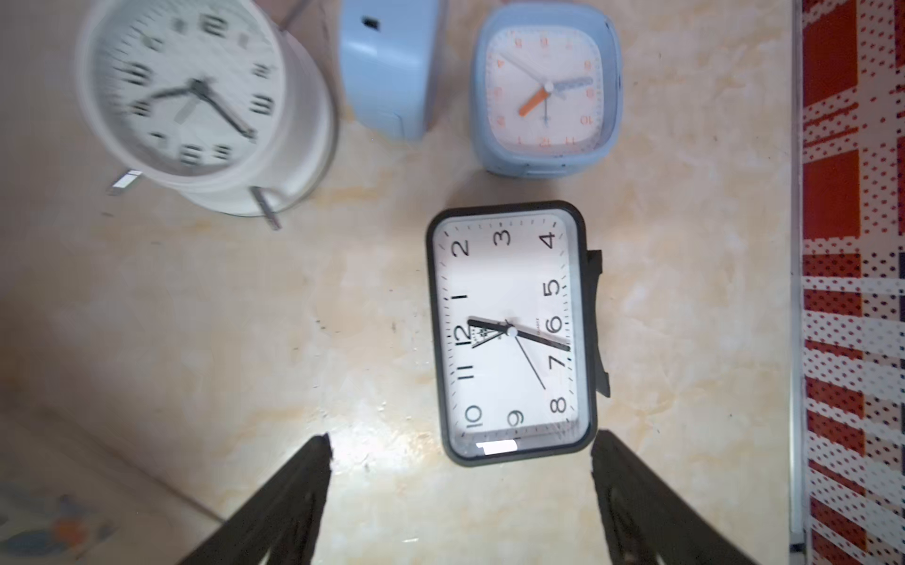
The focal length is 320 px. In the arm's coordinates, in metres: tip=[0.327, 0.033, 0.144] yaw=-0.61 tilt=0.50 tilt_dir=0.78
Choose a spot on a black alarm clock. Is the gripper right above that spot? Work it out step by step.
Black alarm clock: pixel (512, 332)
Going straight down, the gripper lands at: (441, 372)
Error right in the image ~ 0.044 m
Error up in the image ~ 0.022 m
Image right, in the arm's axes = (cos(yaw), sin(yaw)) = (cos(-0.61), sin(-0.61)) = (0.820, -0.573)
Image up, in the arm's axes = (-sin(yaw), cos(yaw)) = (0.573, 0.820)
Move = error right * image right + error up * image up = 0.044 * (0.820, -0.573) + 0.022 * (0.573, 0.820) = (0.049, -0.007) m
Target = tip + move = (0.327, 0.033) + (0.049, -0.007) = (0.376, 0.026) m
Length of the move = sqrt(0.049**2 + (-0.007)**2) = 0.049 m
Lined up (within 0.02 m)? 0.049 >= 0.02, so no
